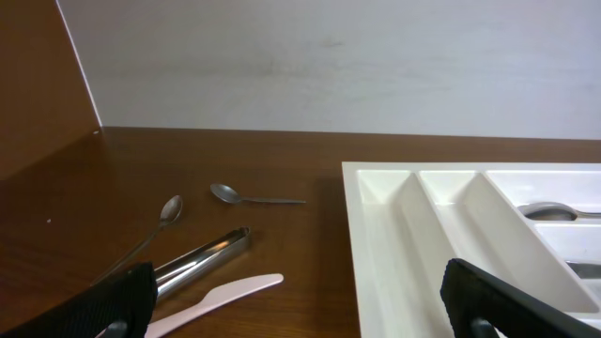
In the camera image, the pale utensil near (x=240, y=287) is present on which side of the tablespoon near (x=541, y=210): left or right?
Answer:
left
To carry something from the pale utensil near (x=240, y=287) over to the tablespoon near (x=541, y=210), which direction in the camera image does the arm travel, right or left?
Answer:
right
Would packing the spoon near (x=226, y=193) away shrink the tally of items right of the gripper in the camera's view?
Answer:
no
